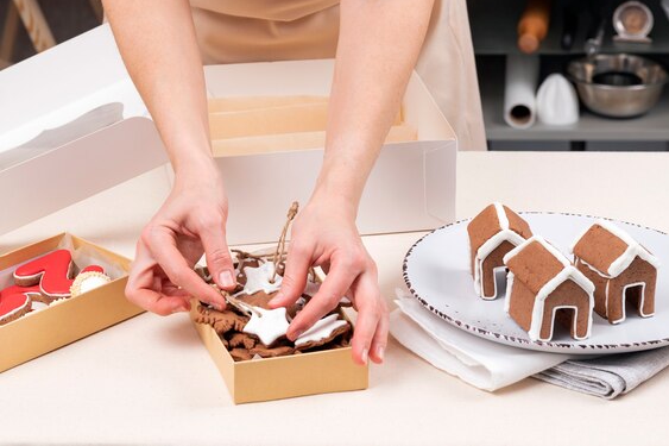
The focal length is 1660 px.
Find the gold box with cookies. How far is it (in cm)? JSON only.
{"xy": [267, 341], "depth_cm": 133.3}
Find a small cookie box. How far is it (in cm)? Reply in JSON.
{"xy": [283, 371], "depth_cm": 134.2}
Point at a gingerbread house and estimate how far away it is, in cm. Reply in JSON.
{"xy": [547, 291], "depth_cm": 134.9}
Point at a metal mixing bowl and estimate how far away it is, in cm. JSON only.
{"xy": [625, 86], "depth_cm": 301.6}
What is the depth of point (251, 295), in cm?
139.7
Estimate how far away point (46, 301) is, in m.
1.476
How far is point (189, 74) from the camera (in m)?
1.569
